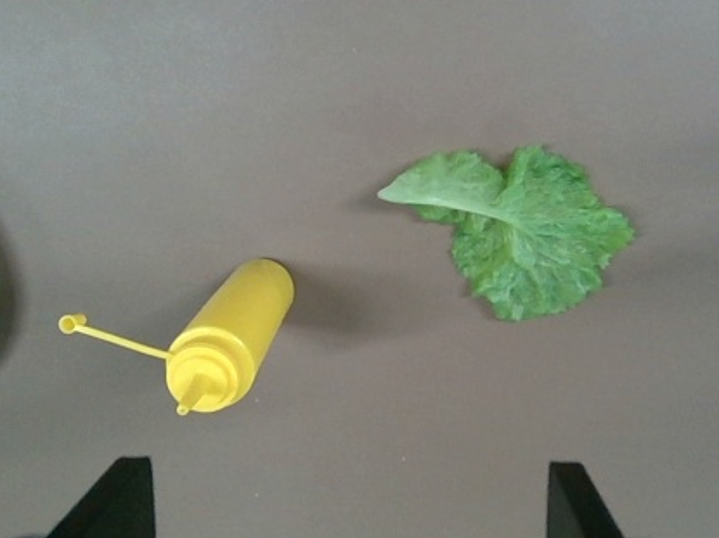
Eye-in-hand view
How far ahead of your fingertips is the yellow squeeze bottle, counting only the way the gripper faces? In cm, please. around 18.2 cm
How far ahead of your fingertips is the leaf, counting only the way the gripper faces? In cm, please. around 29.6 cm
Should the arm shift up or down, in the image from its camera, to be aimed at the leaf? up
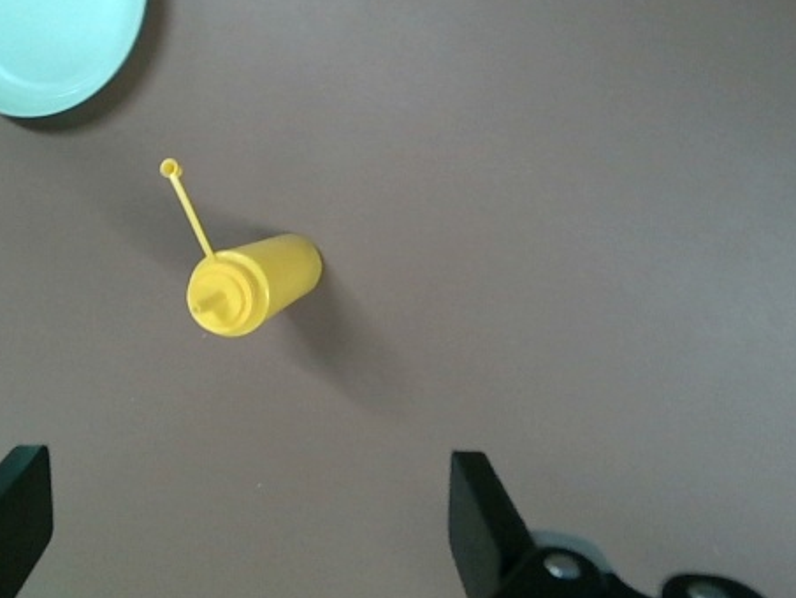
How far ahead of your fingertips is the yellow squeeze bottle, counting only the way the gripper faces? In cm, please. around 20.2 cm
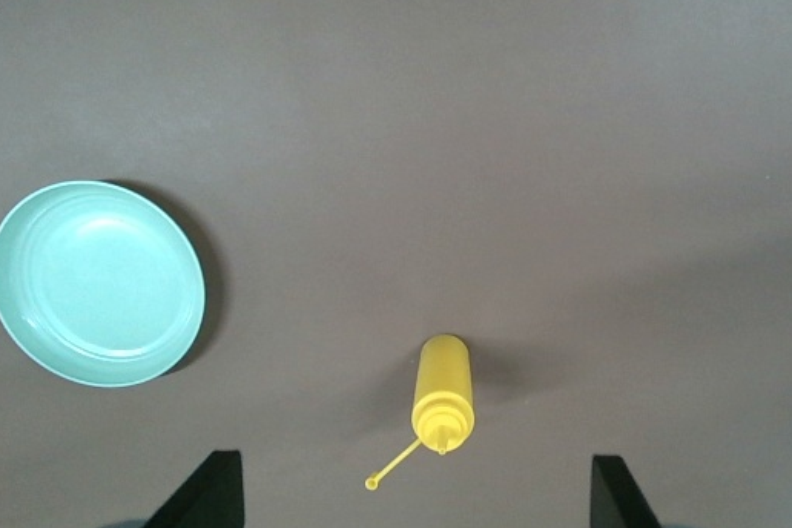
How far ahead of your fingertips is the yellow bottle, counting only the way the gripper faces? In cm, please. around 26.7 cm
